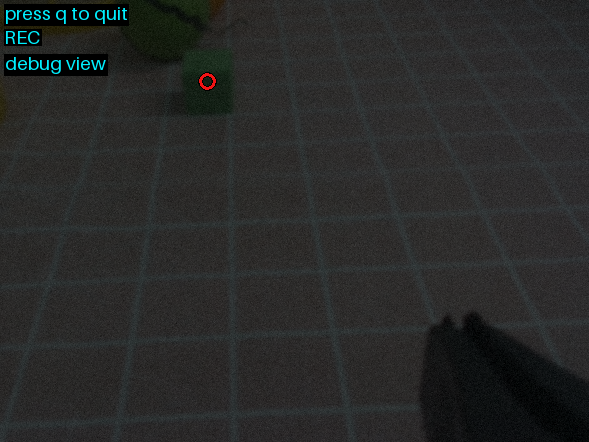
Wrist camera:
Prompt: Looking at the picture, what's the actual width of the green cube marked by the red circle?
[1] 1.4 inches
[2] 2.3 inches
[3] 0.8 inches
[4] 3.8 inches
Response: [1]

